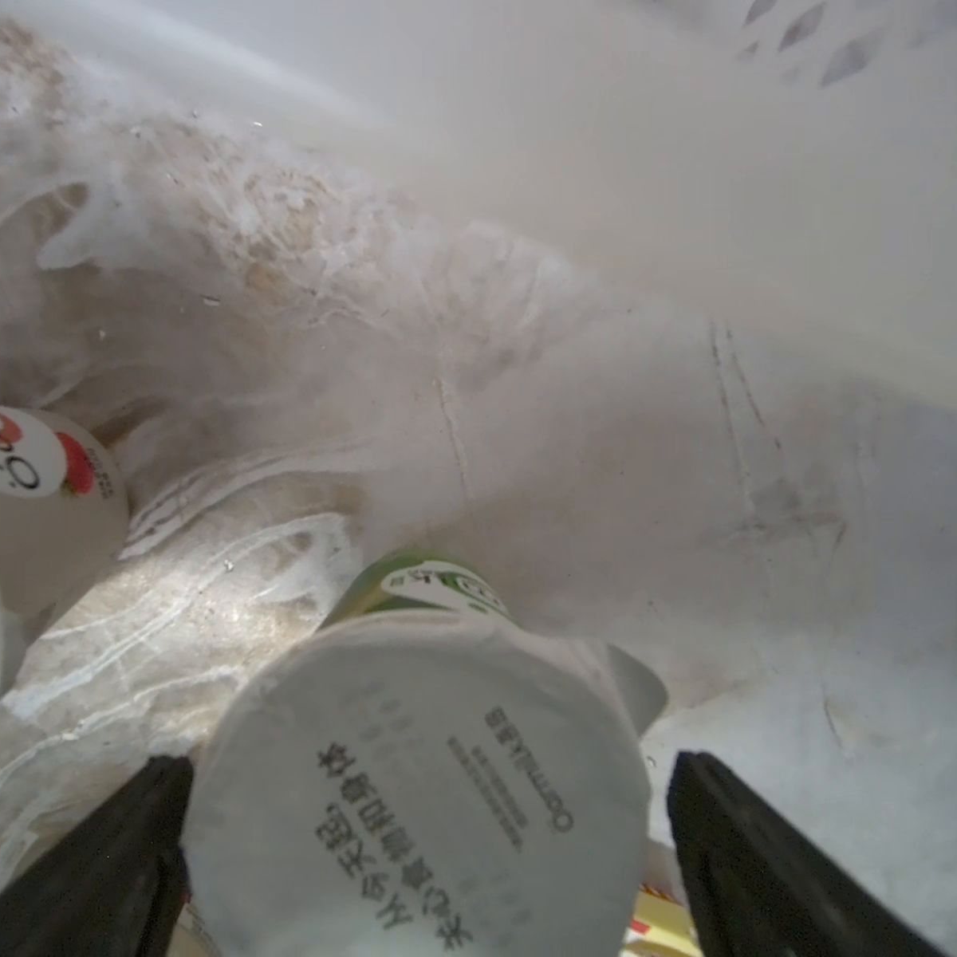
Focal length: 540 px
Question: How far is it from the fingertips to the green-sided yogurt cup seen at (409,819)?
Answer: Approximately 1.4 cm

